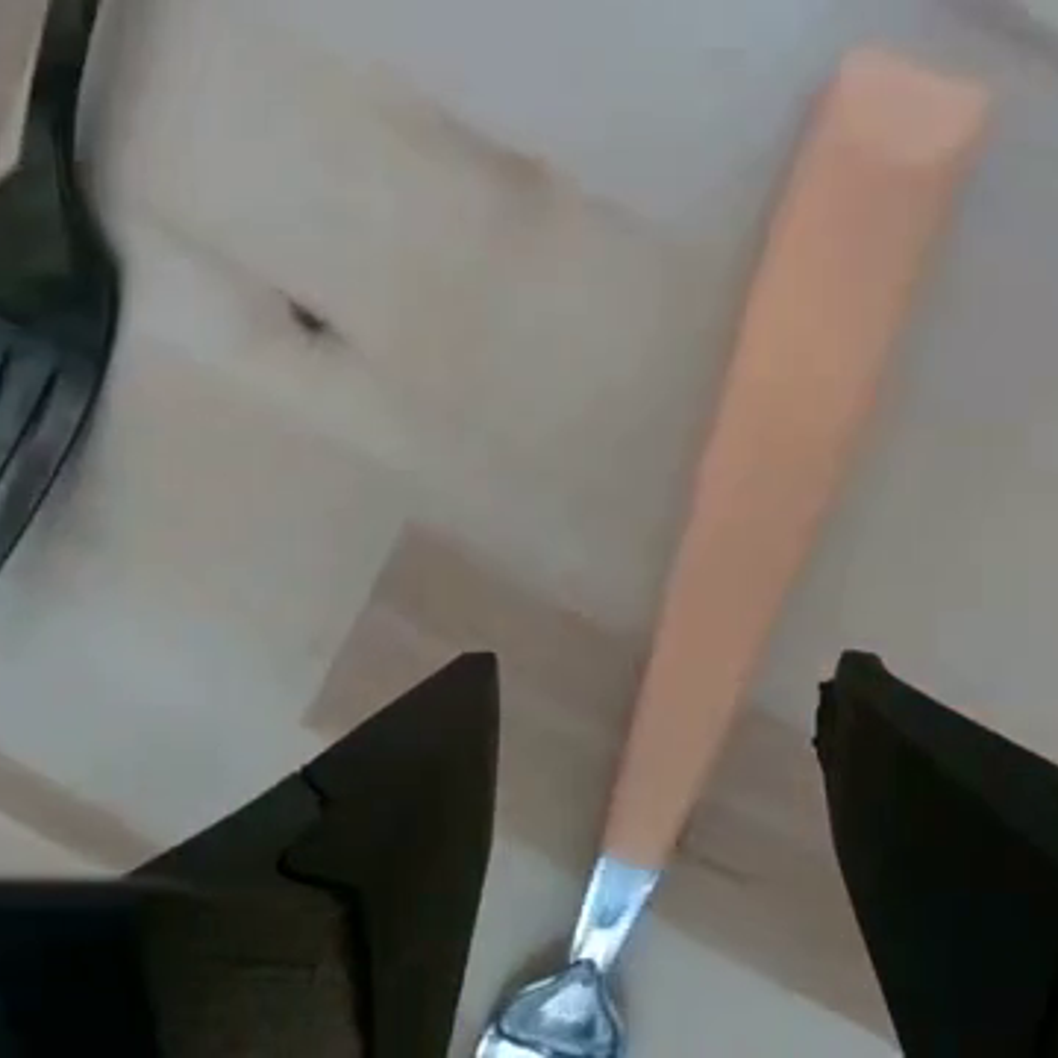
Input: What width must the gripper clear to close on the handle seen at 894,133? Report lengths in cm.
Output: Roughly 1.7 centimeters.
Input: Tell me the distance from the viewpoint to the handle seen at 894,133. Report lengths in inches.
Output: Close to 4.5 inches.
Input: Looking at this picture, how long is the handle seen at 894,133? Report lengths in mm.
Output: I'd put the handle seen at 894,133 at 115 millimeters.
